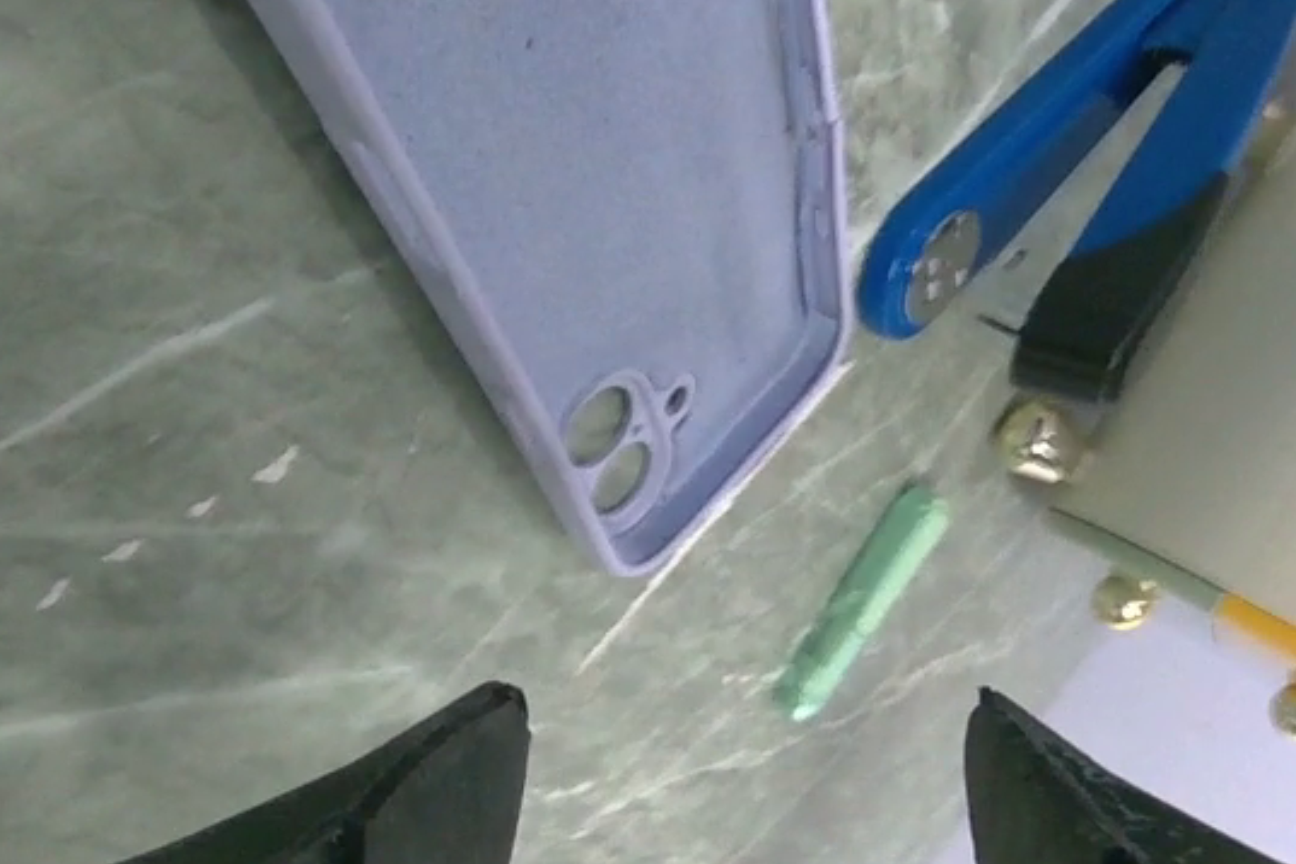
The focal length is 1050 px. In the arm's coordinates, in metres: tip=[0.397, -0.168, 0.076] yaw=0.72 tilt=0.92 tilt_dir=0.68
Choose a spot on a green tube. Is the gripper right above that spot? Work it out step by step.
Green tube: pixel (906, 534)
Going straight down, the gripper lands at: (453, 505)
Offset right in the picture ≈ 0.130 m
Offset up in the picture ≈ -0.117 m
Picture right, in the arm's axes = (cos(yaw), sin(yaw)) = (cos(0.72), sin(0.72)) = (0.752, 0.659)
Picture up, in the arm's axes = (-sin(yaw), cos(yaw)) = (-0.659, 0.752)
Move = offset right × picture right + offset up × picture up = 0.130 × (0.752, 0.659) + (-0.117) × (-0.659, 0.752) = (0.175, -0.002) m
Goal = tip + move = (0.397, -0.168) + (0.175, -0.002) = (0.572, -0.170) m
Length of the move = √(0.175² + (-0.002)²) = 0.175 m
Lined up (within 0.02 m)? 0.175 ≥ 0.02, so no
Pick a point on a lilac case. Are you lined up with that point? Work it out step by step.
Lilac case: pixel (594, 153)
Going straight down, the gripper lands at: (453, 505)
Offset right in the picture ≈ 0.039 m
Offset up in the picture ≈ 0.046 m
Picture right, in the arm's axes = (cos(yaw), sin(yaw)) = (cos(0.72), sin(0.72)) = (0.752, 0.659)
Picture up, in the arm's axes = (-sin(yaw), cos(yaw)) = (-0.659, 0.752)
Move = offset right × picture right + offset up × picture up = 0.039 × (0.752, 0.659) + 0.046 × (-0.659, 0.752) = (-0.001, 0.060) m
Goal = tip + move = (0.397, -0.168) + (-0.001, 0.060) = (0.396, -0.108) m
Length of the move = √((-0.001)² + 0.060²) = 0.060 m
Lined up (within 0.02 m)? 0.060 ≥ 0.02, so no
